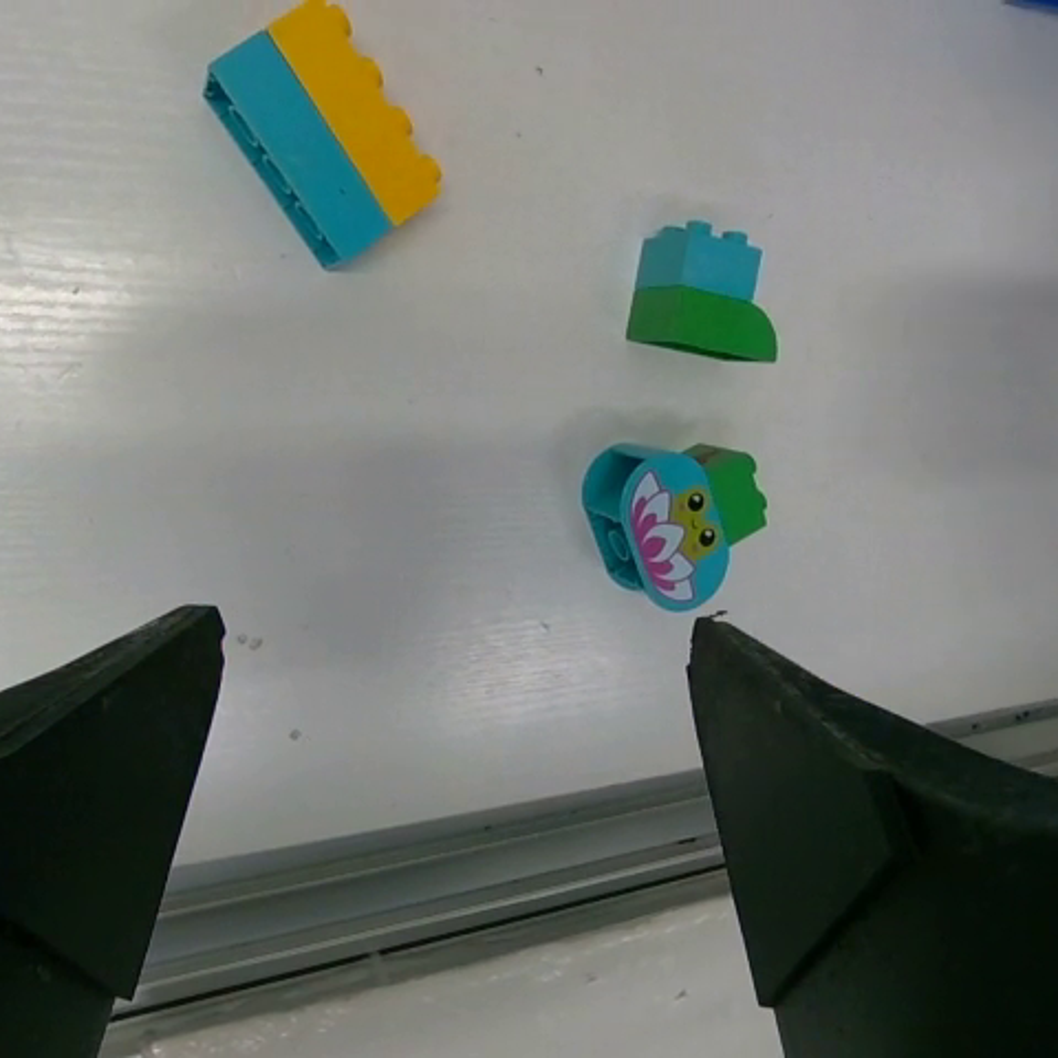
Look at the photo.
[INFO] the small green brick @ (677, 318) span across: 0.02 m
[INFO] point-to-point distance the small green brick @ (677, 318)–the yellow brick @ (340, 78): 0.14 m
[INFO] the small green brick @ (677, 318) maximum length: 0.05 m
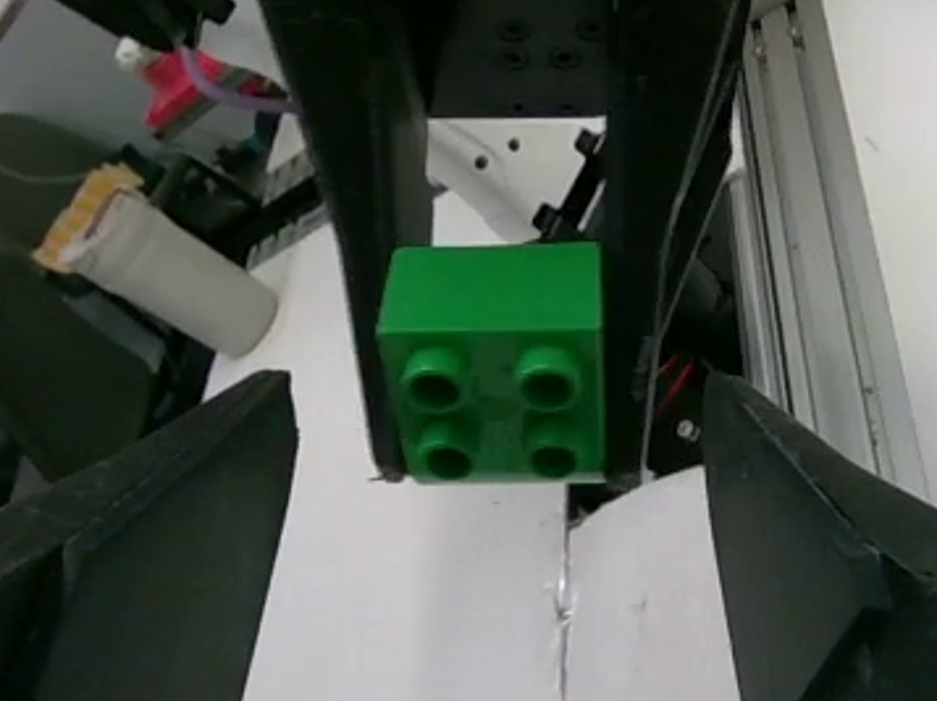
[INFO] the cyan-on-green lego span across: 0.03 m
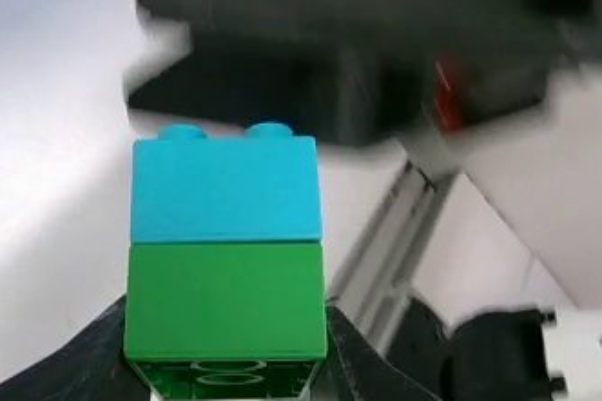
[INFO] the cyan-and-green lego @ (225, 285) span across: 0.03 m
